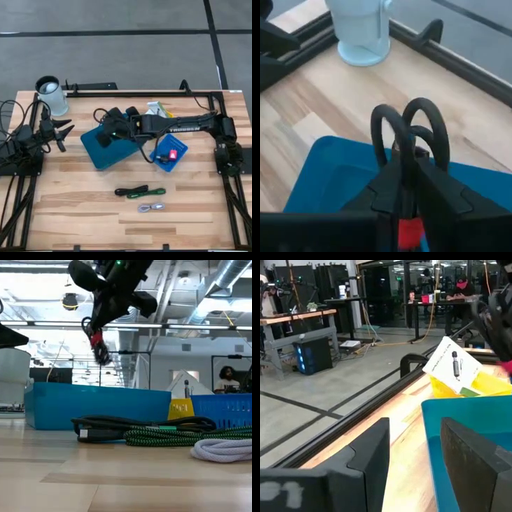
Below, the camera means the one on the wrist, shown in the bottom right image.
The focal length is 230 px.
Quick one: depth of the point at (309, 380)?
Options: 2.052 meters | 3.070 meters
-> 3.070 meters
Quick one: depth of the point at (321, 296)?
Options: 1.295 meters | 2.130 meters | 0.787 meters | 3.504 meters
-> 3.504 meters
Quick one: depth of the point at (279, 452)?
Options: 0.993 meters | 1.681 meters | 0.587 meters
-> 1.681 meters
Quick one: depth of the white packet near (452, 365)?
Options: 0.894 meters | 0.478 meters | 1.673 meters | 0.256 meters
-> 0.478 meters
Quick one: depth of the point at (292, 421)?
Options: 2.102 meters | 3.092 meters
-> 2.102 meters
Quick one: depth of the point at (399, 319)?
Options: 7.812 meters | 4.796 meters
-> 4.796 meters
